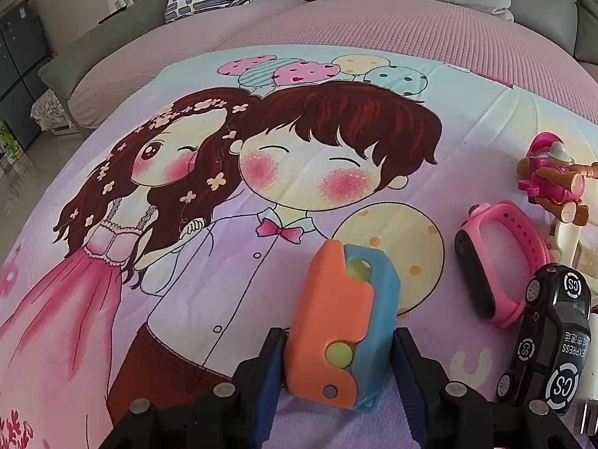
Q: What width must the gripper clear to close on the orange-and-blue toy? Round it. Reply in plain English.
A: About 4 centimeters across.
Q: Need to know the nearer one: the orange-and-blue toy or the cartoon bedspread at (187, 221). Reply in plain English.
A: Going with the orange-and-blue toy.
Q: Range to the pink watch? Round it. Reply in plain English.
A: Close to 11 centimeters.
